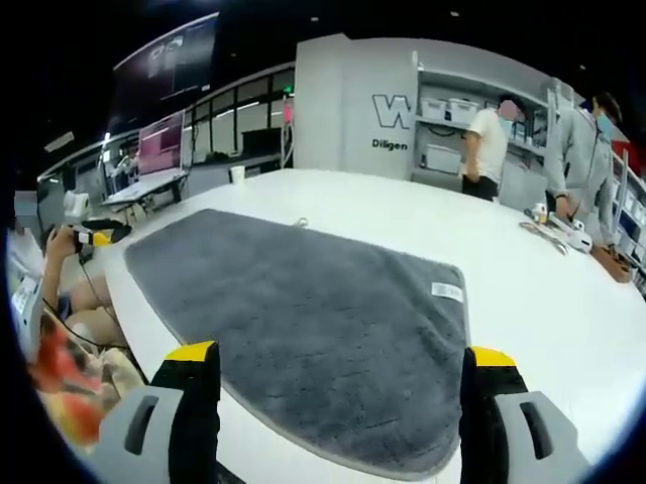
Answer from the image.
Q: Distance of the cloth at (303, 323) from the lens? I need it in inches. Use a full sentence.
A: The z-distance from the camera to the cloth at (303, 323) is 9.4 inches.
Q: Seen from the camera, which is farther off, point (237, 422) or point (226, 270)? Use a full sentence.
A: As for point (237, 422) and point (226, 270), the farther away is point (226, 270).
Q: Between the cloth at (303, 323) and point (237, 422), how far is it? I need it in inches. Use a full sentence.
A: Point (237, 422) and the cloth at (303, 323) sit about 5.5 inches from each other.
